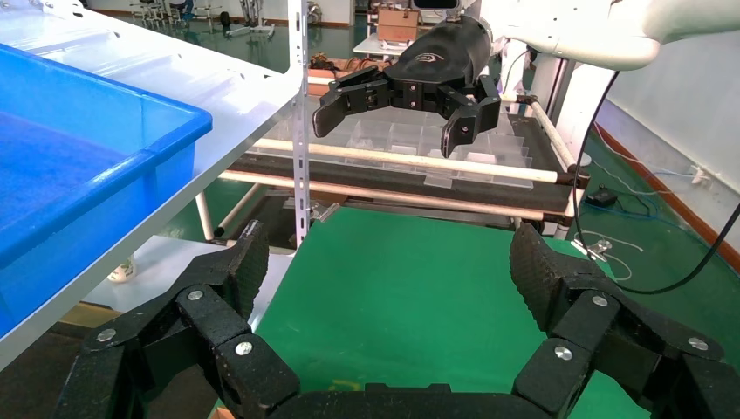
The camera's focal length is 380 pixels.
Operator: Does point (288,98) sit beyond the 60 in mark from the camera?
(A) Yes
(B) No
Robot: (B) No
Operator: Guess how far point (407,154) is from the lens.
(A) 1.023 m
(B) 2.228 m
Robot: (A) 1.023 m
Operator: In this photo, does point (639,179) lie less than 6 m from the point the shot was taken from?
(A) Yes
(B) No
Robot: (A) Yes
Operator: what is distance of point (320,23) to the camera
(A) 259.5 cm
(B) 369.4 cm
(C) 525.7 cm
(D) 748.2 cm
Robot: (C) 525.7 cm
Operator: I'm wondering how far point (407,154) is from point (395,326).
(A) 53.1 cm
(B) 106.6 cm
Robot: (A) 53.1 cm
